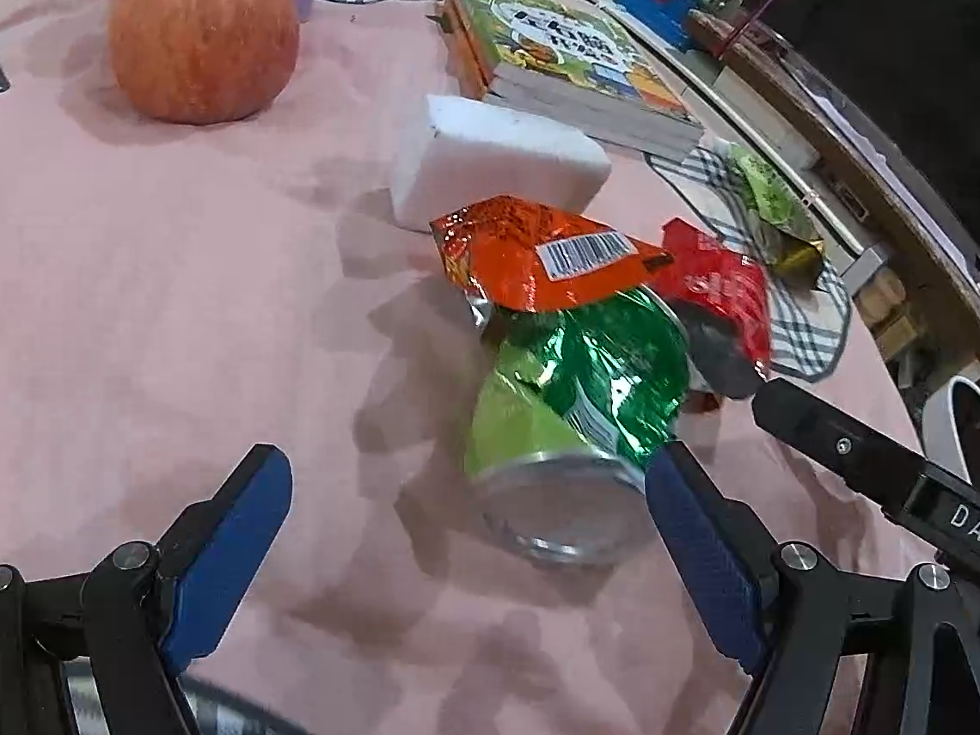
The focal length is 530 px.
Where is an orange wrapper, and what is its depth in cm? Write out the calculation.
Position in the image: (515, 253)
Edges: (433, 229), (631, 287)
Size in pixels = sqrt((631 - 433)^2 + (287 - 229)^2) = 206 px
True size ≈ 6.3 cm
Distance from the camera = focal length * true size / size in pixels = 530 * 6.3 / 206 = 16.2 cm
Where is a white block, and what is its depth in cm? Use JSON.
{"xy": [462, 152], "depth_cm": 18.3}
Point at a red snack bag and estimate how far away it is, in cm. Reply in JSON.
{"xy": [711, 276], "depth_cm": 18.5}
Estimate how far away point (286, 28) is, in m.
0.205
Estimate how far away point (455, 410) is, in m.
0.168
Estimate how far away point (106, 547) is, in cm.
10.5
